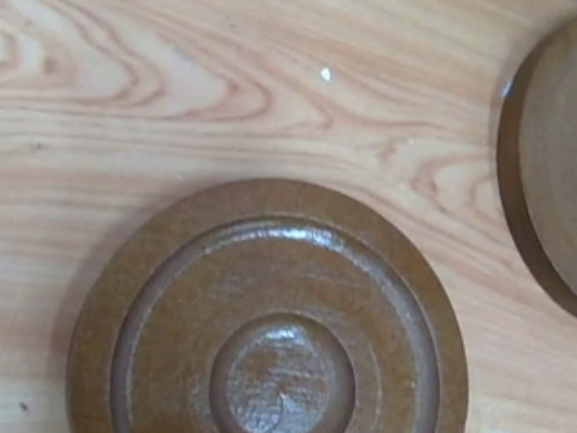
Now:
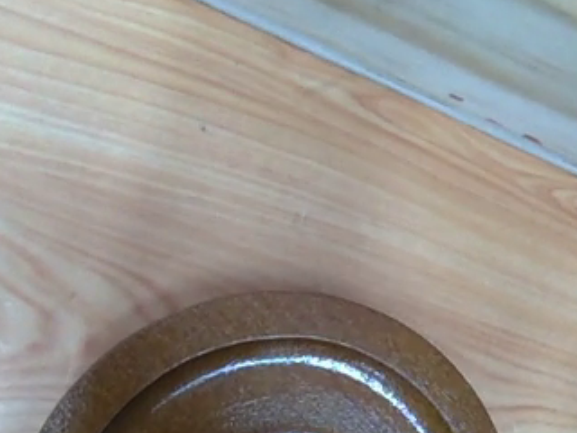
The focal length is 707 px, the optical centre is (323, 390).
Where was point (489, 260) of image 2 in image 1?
[367, 1]
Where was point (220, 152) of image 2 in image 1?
out of view
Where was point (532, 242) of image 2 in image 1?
out of view
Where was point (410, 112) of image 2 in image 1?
out of view
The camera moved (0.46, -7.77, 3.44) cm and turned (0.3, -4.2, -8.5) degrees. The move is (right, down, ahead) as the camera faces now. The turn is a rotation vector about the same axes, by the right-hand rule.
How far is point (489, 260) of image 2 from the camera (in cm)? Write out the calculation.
Match in image 1: (367, 1)
Lens distortion: small
Corrected for the turn = (367, 1) rotated by (-0.3, 4.2, 8.5) degrees = (476, 17)
Disparity in y = 17 - 260 = -243 px
Pixels from centre = 17 - 390 = -373 px
Depth = (focal length * move down - pixels from centre * move ahead) / disparity = (707 * (-7.77) - (-373) * 3.44) / (-243) = (-5493.39 - (-1283.12)) / (-243) = -4210.27 / (-243) = 17.3 cm
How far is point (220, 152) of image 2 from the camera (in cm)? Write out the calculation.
Match in image 1: out of view, so can't triangulate
Estimated depth: about 14.6 cm
